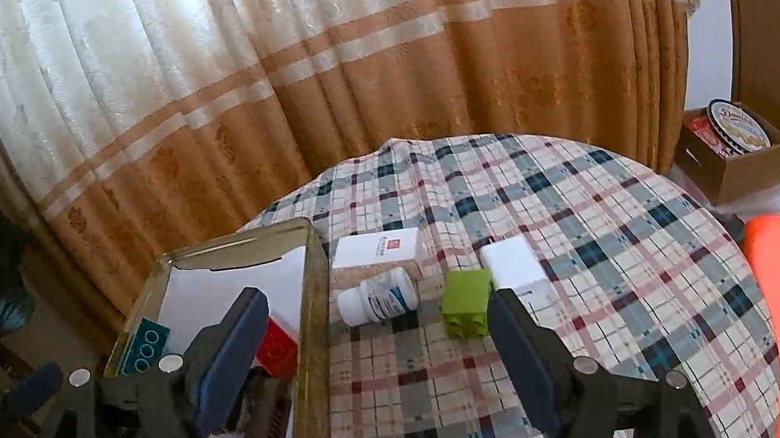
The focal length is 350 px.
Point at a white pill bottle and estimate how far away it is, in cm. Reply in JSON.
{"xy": [381, 297], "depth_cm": 24.8}
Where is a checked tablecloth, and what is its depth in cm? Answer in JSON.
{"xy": [599, 263], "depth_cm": 23.0}
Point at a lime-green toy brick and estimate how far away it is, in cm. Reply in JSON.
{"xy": [466, 302], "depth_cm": 22.0}
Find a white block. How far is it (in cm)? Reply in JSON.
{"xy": [514, 266], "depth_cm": 24.0}
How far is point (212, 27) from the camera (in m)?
0.548
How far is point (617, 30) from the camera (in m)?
0.516
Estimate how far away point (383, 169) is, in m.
0.440
